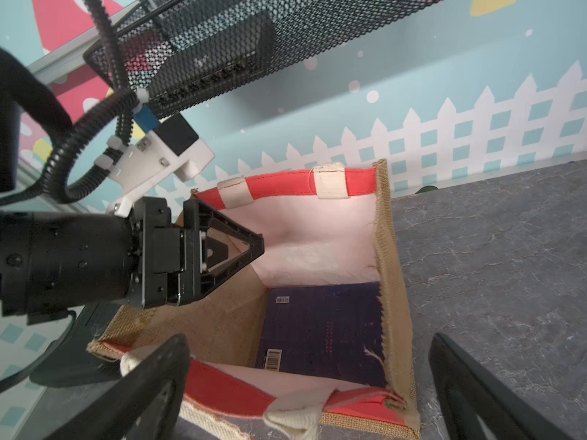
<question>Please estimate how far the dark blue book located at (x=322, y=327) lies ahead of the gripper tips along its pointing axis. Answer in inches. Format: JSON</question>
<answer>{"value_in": 7.9}</answer>
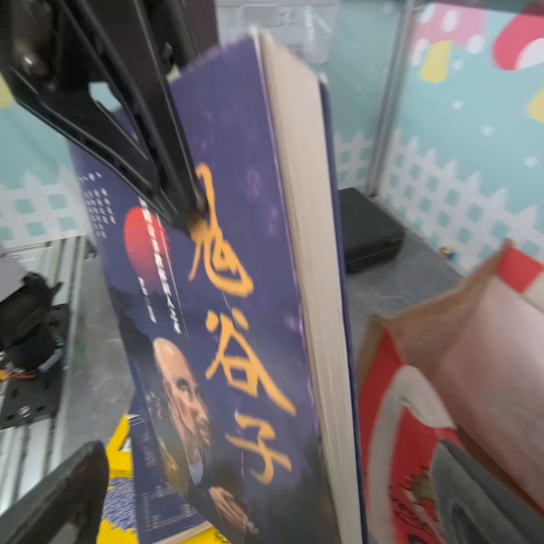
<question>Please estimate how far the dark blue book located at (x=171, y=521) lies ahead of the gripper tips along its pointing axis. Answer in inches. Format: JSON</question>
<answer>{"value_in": 4.8}</answer>
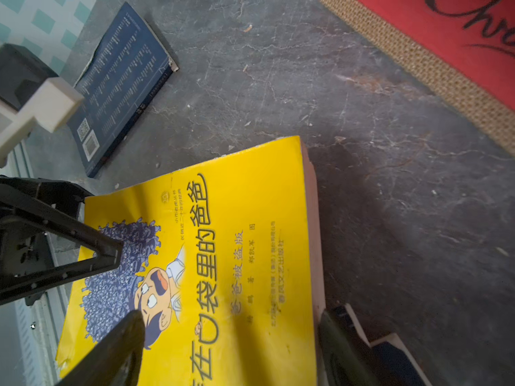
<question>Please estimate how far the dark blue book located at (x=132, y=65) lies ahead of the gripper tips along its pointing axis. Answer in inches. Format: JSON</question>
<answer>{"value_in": 10.8}</answer>
